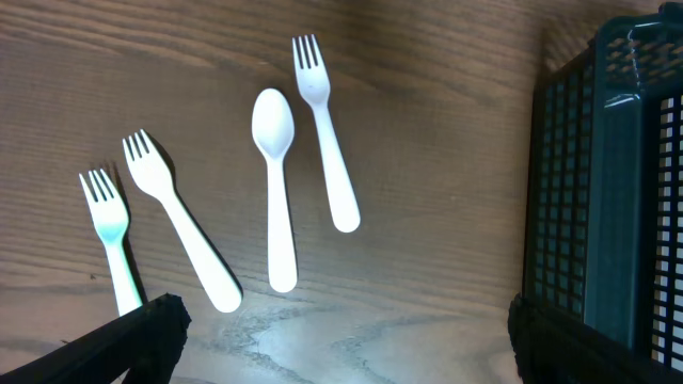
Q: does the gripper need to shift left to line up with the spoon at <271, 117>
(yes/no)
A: Yes
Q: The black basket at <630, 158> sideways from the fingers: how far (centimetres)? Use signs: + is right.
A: +25.2
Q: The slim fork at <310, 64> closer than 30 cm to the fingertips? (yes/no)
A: Yes
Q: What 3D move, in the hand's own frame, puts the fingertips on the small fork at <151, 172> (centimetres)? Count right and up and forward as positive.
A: (-15.0, -3.1, +17.6)
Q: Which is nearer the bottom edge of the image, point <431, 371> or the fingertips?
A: Point <431, 371>
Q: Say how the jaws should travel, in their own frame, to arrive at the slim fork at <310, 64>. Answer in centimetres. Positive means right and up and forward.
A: (-2.8, +4.2, +22.8)
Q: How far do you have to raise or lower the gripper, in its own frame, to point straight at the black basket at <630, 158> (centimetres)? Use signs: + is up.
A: -3.4
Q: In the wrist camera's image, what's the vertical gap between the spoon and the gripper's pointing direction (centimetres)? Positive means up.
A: +0.4
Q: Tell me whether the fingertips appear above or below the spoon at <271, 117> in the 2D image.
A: Below
